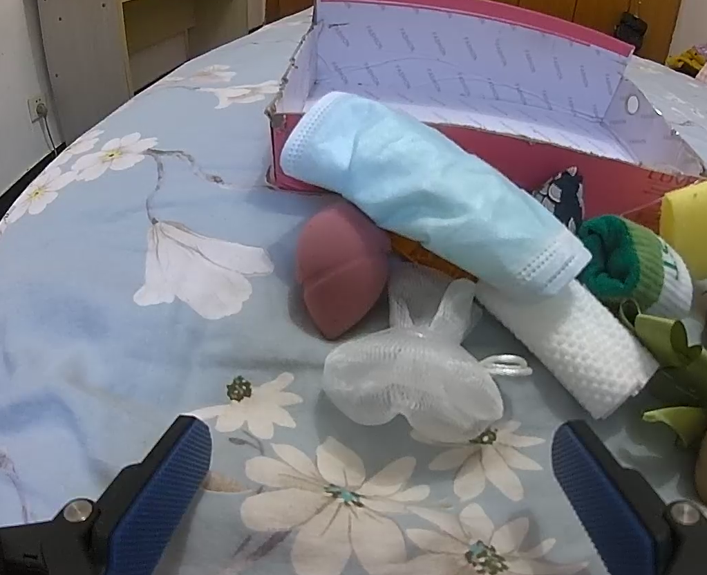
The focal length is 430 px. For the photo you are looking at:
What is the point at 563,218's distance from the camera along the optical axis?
0.184m

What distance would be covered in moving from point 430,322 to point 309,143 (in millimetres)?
86

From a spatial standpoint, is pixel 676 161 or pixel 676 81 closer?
pixel 676 161

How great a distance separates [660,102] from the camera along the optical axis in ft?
1.813

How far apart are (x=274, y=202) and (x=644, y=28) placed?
10.028 ft

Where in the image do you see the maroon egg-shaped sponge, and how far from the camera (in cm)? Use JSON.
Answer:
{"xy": [338, 271], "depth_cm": 15.6}

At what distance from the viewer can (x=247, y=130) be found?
268mm

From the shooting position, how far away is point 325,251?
0.158 m

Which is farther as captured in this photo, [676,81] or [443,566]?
[676,81]

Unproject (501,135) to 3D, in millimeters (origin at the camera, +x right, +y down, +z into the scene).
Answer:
(71, -75, 189)

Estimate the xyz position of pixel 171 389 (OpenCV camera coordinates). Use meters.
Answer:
(-0.068, 0.037, 0.145)

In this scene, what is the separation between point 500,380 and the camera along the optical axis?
154 mm

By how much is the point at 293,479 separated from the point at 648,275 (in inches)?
6.40

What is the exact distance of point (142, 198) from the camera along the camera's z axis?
214 mm

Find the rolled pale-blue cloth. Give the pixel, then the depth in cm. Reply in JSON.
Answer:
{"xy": [432, 199], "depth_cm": 14.7}

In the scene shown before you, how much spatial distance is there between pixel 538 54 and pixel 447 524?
350 mm

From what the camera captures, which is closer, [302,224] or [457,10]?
[302,224]

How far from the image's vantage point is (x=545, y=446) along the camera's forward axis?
137 millimetres

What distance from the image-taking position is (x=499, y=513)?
0.390 ft
